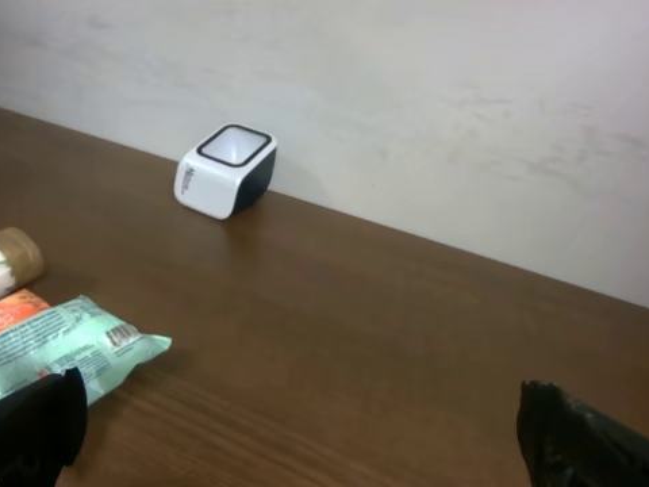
Tell me the distance between point (588, 429) and point (541, 194). [cm] 55.6 cm.
Depth-wise, which is further back, point (319, 58) or point (622, 372)? Point (319, 58).
Would you say point (541, 194) or point (61, 351) is farther from the camera? Point (541, 194).
Is point (588, 429) nearer than 3 cm to the camera or not? Reply YES or NO. NO.
From the camera, how far is point (641, 221)? [cm] 56.1 cm.
Depth reading at point (262, 254)? [cm] 49.0 cm.
